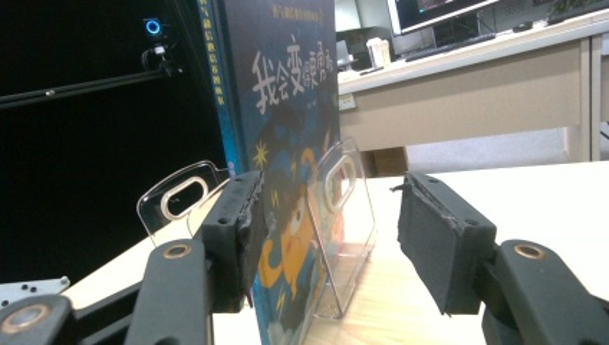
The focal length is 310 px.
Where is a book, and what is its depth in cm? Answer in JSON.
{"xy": [269, 36], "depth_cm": 18.5}
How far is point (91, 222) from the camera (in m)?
1.270
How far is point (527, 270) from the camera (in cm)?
6.2
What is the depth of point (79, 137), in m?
1.247
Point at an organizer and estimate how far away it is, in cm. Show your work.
Location: (339, 204)
Opposite edges: (337, 143), (346, 308)
Apparent span = sqrt((346 - 337)**2 + (308 - 143)**2) = 165 px
Actual span ~ 16.5 cm
Distance from the camera = focal length * actual span / apparent span = 310 * 16.5 / 165 = 31.0 cm
